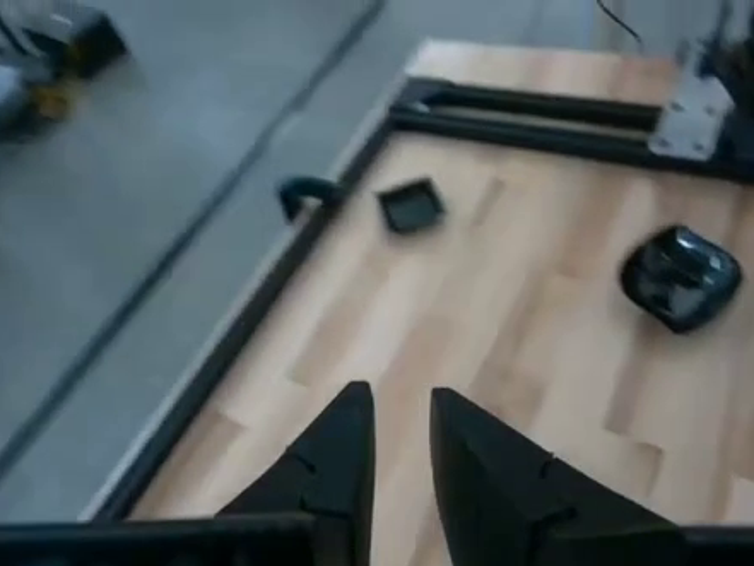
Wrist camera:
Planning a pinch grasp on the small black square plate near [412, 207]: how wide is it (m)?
0.058
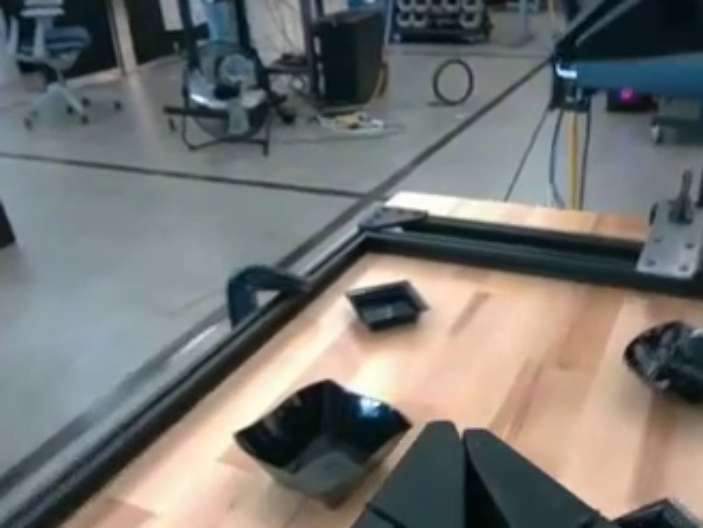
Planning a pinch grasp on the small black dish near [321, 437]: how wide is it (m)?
0.076
